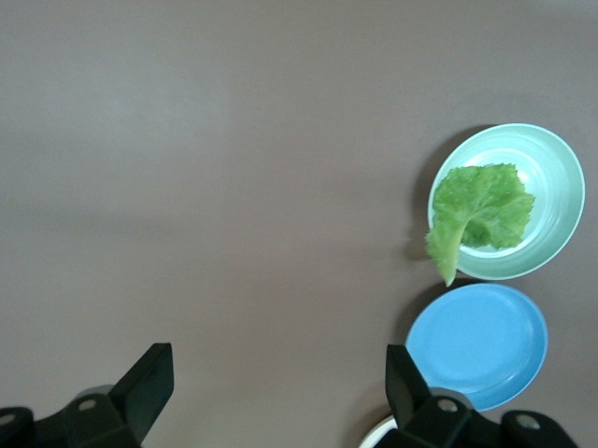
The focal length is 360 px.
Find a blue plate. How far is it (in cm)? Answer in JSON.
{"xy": [476, 344], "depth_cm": 51.7}
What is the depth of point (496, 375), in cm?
52.7
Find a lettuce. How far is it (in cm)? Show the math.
Pixel: (482, 204)
Edges: (426, 241), (522, 184)
Apparent span = sqrt((522 - 426)^2 + (241 - 184)^2) = 112 px
Actual span ≈ 14.2 cm
Distance from the camera = focal length * actual span / apparent span = 360 * 14.2 / 112 = 45.6 cm
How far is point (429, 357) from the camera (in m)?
0.519
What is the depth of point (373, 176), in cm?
46.8
